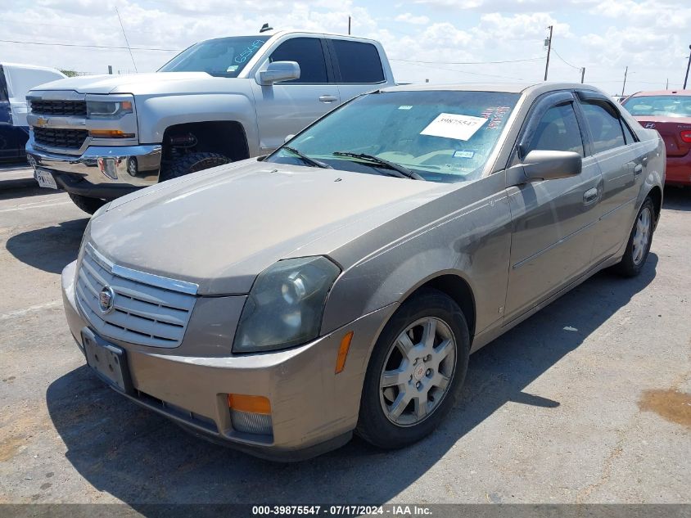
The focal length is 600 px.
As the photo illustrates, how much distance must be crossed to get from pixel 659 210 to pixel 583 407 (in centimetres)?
289

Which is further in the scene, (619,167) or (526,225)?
(619,167)

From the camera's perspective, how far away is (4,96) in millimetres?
9144

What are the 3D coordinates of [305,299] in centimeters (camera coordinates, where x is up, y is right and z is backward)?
(-15, -15, -222)

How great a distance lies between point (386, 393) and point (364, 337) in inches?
16.1

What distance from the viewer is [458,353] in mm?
2873

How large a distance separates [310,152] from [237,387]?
199 cm

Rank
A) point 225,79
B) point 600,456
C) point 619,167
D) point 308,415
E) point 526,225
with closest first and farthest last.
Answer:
point 308,415
point 600,456
point 526,225
point 619,167
point 225,79

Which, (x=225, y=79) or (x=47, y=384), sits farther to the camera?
(x=225, y=79)

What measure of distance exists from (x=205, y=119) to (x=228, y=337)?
3.89 m

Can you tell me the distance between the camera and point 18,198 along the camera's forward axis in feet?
28.1

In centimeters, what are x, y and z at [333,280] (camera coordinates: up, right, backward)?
(-8, -4, -227)

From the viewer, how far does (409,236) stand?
2.58 m

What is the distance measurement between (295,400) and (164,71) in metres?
5.30

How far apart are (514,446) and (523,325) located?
1.52 m

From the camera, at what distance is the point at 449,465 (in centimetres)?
262

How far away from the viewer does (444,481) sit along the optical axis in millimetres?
2508

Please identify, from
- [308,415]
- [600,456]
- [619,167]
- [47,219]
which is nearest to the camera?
[308,415]

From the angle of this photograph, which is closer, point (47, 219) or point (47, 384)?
point (47, 384)

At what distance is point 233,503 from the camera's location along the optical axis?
7.77 ft

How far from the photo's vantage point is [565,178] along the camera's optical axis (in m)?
3.55

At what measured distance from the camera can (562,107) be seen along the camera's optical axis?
152 inches

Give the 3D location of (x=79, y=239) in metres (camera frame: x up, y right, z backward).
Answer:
(0.20, -2.76, -6.24)
